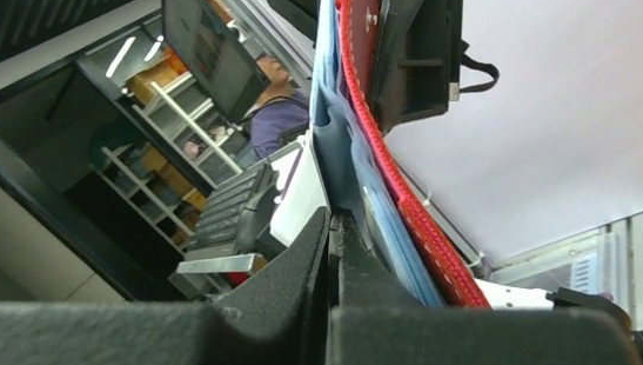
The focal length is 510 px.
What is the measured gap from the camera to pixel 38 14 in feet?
12.41

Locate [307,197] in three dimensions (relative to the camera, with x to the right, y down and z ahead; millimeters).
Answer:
(-13, 14, 498)

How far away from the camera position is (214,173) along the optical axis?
14.755ft

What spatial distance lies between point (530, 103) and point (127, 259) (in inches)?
155.21

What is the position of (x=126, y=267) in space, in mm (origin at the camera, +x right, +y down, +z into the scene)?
(-1508, 657, 4079)

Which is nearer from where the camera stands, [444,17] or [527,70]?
[444,17]

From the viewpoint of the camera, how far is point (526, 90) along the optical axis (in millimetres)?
651

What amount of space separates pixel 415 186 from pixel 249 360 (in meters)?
0.80

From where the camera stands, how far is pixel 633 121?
61.2 cm

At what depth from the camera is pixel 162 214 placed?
475.1cm

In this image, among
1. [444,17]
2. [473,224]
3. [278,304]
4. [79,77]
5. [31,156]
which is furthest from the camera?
[79,77]

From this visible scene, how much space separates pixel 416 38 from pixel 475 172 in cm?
57.7

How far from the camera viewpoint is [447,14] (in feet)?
0.73

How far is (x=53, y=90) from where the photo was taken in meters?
4.41

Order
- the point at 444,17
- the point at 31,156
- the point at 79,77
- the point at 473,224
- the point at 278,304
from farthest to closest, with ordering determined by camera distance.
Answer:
1. the point at 79,77
2. the point at 31,156
3. the point at 473,224
4. the point at 444,17
5. the point at 278,304

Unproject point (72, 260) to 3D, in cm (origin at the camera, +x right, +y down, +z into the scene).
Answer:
(-187.5, 58.5, 398.1)

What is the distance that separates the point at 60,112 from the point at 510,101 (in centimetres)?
454.3

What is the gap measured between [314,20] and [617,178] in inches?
21.11

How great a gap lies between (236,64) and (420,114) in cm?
47.7

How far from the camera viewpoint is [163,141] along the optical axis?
14.597ft

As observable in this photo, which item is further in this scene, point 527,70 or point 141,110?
point 141,110

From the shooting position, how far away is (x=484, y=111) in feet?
2.28

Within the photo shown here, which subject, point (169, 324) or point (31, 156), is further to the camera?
point (31, 156)
